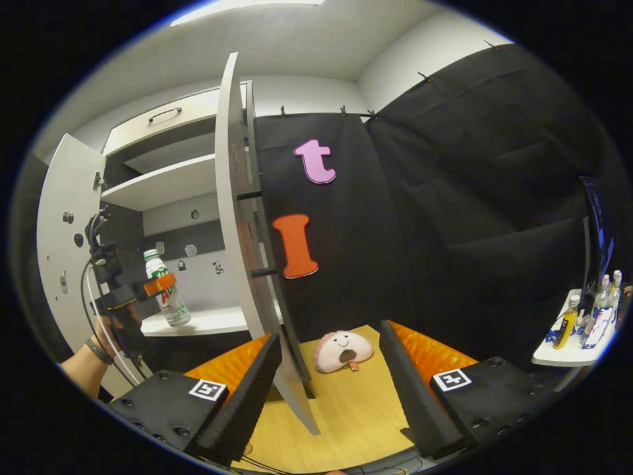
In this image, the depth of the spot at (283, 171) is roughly 38.5 inches.
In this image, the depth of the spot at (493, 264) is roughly 23.5 inches.
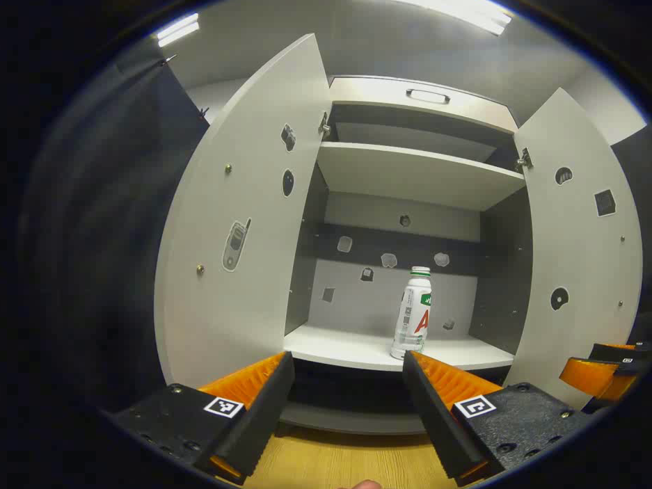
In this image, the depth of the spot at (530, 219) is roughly 12.3 inches.
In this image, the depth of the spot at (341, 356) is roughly 13.3 inches.
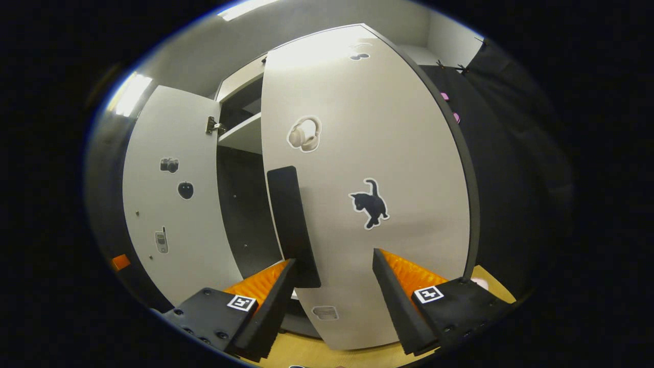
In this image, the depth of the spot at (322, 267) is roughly 7.4 inches.
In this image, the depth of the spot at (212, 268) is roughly 10.9 inches.
